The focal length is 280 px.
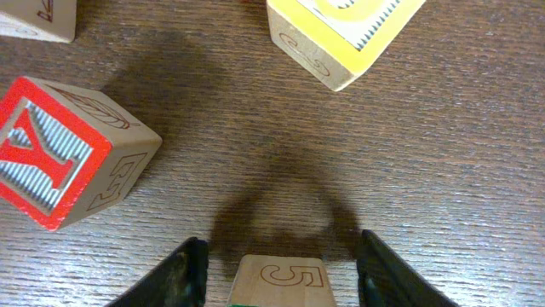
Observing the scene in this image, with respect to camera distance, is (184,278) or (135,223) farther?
(135,223)

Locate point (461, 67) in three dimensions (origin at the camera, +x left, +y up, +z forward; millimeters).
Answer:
(-65, 30, 95)

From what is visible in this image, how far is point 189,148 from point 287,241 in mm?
49

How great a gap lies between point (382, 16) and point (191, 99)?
67 millimetres

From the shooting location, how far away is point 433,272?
100mm

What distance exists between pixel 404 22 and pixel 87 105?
0.288 feet

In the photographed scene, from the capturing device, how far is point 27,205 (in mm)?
73

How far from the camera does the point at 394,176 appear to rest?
98 mm

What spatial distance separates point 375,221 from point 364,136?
3.1 cm

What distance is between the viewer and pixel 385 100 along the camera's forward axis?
0.097 metres

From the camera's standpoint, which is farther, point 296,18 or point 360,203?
point 360,203

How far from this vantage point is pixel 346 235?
10.0cm

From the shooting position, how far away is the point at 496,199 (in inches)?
3.82

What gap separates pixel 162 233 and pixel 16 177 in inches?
1.85

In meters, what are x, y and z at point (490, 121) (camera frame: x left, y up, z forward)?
(-0.076, 0.011, 0.095)

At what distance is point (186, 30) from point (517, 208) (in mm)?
133

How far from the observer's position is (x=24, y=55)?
10.1 centimetres

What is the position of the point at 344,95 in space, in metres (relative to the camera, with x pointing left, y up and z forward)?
(-0.025, 0.020, 0.097)

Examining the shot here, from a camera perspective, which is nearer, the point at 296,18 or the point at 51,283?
the point at 296,18

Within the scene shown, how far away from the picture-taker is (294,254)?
0.334ft

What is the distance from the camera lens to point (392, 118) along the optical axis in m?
0.097
